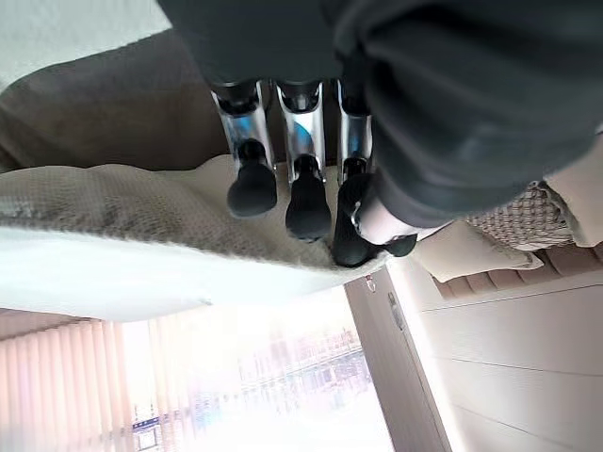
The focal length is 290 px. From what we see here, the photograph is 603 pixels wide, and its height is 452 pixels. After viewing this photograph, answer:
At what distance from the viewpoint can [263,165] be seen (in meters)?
0.122

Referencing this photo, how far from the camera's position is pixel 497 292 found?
1.240m

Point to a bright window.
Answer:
(265, 378)

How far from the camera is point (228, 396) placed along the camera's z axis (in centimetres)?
163.6

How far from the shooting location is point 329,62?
79 millimetres

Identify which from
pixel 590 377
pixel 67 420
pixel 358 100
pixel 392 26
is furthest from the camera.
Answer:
pixel 67 420

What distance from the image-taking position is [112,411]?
1.448 meters

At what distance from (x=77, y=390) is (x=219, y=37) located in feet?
6.224

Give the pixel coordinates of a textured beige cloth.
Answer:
(114, 208)

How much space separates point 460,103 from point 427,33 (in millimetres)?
15

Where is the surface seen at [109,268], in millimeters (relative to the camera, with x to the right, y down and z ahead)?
(-132, 17, 196)

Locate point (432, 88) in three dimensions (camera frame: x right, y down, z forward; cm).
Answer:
(2.6, -3.3, 6.2)

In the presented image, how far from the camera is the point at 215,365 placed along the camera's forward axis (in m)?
1.663

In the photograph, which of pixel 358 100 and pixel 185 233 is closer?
pixel 358 100

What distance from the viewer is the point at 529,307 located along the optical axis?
45.18 inches

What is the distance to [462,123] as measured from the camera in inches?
2.47

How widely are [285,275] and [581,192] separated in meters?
1.017

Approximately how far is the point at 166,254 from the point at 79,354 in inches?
68.97

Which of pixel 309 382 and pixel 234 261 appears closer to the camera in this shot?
pixel 234 261
